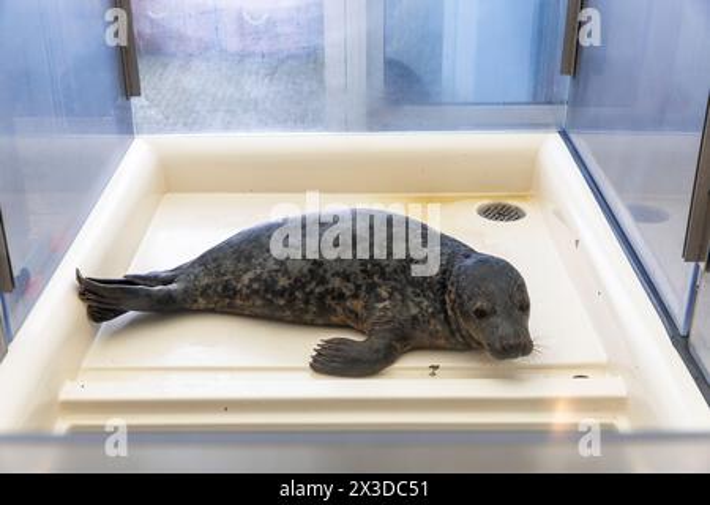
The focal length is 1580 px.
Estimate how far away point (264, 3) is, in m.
4.019
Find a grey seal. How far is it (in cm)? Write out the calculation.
Location: (343, 295)
Edge pixels: (78, 280), (529, 308)
Span in the image = √((529 - 78)² + (308 - 280)²) = 452 px
True span ≈ 95.3 cm
Depth = focal length × true span / span in the image = 1580 × 95.3 / 452 = 333.1 cm
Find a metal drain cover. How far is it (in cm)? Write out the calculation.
Location: (500, 212)
Edge pixels: (478, 210), (524, 213)
Span in the image = √((524 - 478)² + (213 - 210)²) = 46 px
True span ≈ 11.2 cm
Depth = focal length × true span / span in the image = 1580 × 11.2 / 46 = 384.7 cm
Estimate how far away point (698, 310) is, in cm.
313.9
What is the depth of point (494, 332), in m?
3.143
